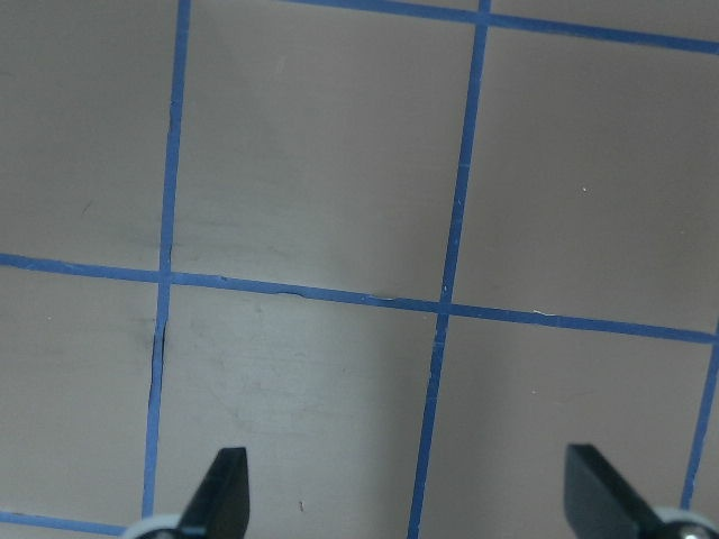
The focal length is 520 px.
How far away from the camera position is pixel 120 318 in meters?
0.449

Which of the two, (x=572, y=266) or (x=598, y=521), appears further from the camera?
(x=572, y=266)

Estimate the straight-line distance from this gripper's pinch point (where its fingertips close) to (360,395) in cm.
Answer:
30.1

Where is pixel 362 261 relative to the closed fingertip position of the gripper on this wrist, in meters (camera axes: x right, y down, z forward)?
(-0.014, -0.065, 0.282)

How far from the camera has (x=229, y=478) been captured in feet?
0.418

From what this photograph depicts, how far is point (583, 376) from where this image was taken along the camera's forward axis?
17.84 inches

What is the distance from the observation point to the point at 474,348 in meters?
0.451

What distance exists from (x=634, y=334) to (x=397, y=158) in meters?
0.254

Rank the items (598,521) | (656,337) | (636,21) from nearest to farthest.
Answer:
(598,521), (636,21), (656,337)

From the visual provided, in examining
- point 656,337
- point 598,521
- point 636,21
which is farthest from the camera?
point 656,337

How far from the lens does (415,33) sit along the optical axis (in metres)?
0.420

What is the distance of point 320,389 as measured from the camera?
456 mm

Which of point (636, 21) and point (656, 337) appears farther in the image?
point (656, 337)

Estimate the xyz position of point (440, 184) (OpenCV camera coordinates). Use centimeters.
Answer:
(6.4, -7.0, 43.5)

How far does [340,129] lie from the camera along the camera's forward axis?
43.0 centimetres

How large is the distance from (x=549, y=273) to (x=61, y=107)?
16.98 inches

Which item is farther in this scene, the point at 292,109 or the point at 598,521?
the point at 292,109

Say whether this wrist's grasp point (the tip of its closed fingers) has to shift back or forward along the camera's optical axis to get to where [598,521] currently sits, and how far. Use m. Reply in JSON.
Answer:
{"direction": "back", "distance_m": 0.036}

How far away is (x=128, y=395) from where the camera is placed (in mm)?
457

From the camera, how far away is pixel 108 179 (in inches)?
17.12

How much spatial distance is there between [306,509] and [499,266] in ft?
0.909

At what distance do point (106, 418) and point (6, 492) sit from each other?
0.393ft

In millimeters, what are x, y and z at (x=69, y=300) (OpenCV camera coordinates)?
(-254, 27, 447)

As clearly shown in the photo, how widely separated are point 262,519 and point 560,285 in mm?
337

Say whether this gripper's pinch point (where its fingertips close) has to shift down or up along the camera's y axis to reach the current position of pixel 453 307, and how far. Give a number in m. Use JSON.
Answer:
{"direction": "up", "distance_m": 0.025}

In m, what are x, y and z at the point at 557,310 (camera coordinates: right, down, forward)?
(0.166, 0.036, 0.447)

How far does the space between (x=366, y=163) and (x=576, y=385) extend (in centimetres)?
26.5
